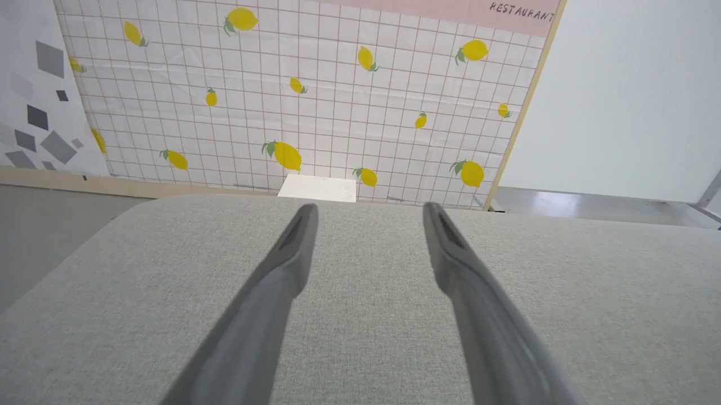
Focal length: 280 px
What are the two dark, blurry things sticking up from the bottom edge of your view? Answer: The gripper's fingers
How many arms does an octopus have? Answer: An octopus has eight arms.
Tell me whether the point at <539, 91> is closer to the camera than the lemon-print wall panel at <315, 101>. Yes or no? Answer: No.
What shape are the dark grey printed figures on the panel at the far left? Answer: They are tilted squares, like diamonds.
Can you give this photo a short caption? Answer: A robot gripper's two fingers reach over a bare grey surface in front of a patterned backdrop.
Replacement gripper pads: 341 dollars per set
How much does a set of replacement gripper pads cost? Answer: 341 dollars
